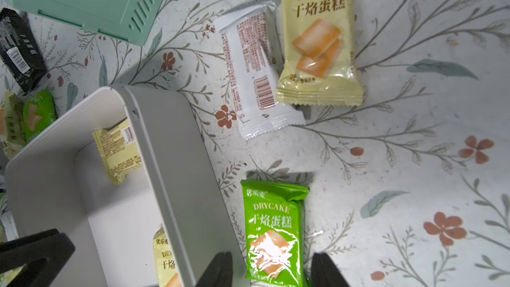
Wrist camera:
Before approaching the white packet seen at (246,29), the arm must first move 2.1 centimetres left and 7.8 centimetres up.
For the fingertips to be even with the white packet seen at (246,29), the arm must advance 11.3 centimetres.
The Euclidean distance from the gripper fingertips to the green packet seen at (273,201) is 6.9 centimetres.
